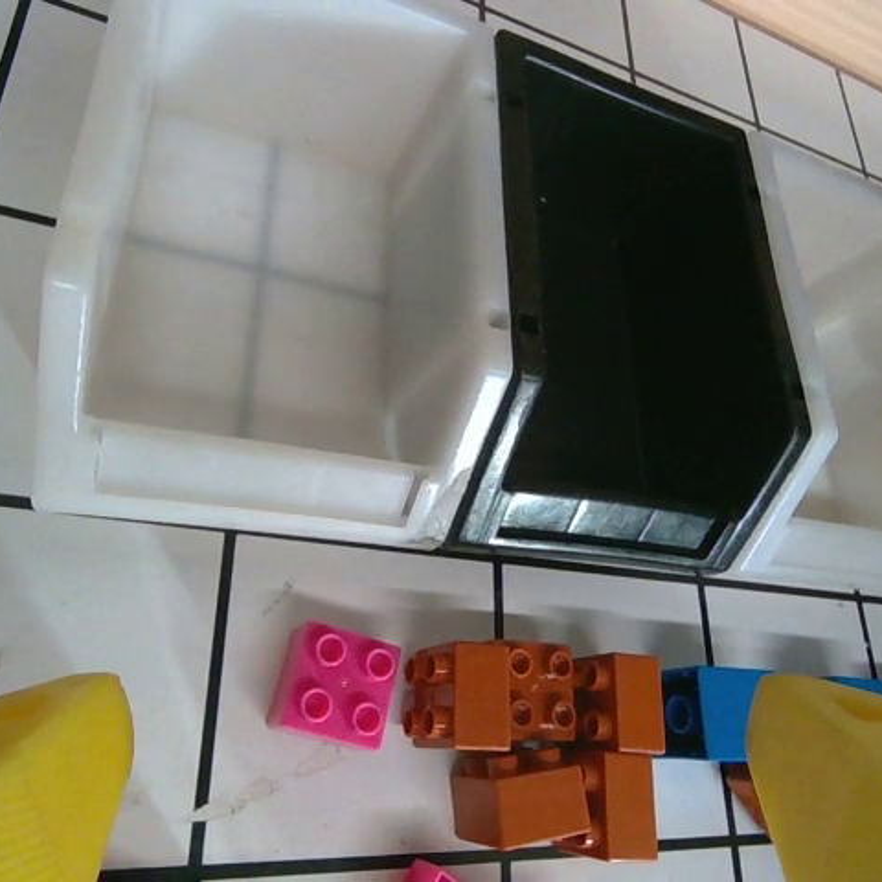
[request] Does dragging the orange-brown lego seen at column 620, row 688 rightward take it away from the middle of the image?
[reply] Yes.
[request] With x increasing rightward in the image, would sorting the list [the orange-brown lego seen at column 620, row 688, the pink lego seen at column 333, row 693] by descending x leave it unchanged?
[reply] Yes.
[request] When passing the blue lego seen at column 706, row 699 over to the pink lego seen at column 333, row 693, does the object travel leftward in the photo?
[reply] Yes.
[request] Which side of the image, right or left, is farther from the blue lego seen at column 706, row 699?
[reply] Left.
